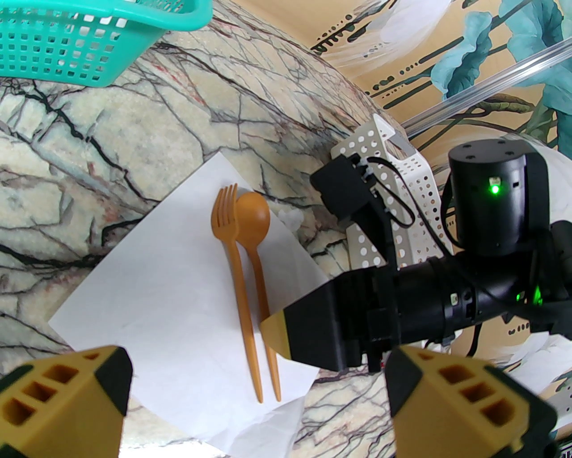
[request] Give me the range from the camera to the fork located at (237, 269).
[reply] 224 mm
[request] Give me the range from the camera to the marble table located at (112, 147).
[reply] 194 mm
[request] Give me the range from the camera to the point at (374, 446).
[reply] 269 mm
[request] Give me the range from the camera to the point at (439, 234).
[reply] 421 mm
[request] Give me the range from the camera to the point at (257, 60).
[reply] 359 mm
